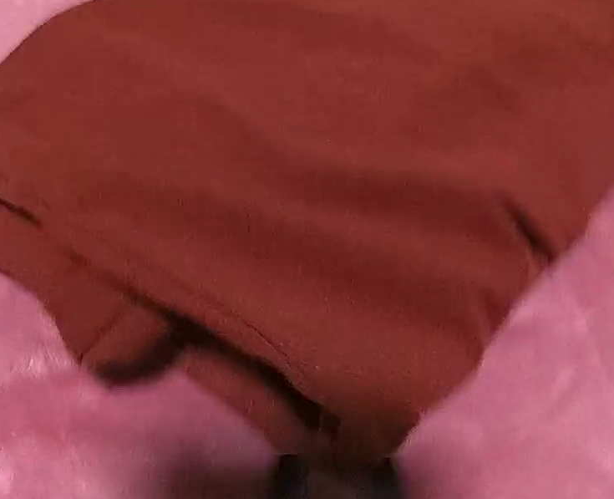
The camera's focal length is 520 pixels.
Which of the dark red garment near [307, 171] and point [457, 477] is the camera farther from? the dark red garment near [307, 171]
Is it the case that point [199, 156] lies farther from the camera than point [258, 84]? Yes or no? no
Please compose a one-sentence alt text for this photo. A reddish-brown piece of cloth lies on a soft pink surface, with dark gripper tips at the bottom edge of the view.
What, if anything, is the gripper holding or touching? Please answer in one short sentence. The gripper appears to be at the edge of the reddish-brown cloth, seemingly gripping or touching it.
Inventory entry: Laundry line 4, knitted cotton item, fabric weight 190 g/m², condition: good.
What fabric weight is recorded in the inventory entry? 190 g/m²
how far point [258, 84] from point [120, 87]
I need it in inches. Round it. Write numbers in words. two inches
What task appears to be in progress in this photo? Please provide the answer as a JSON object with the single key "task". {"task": "handling or folding a piece of fabric"}
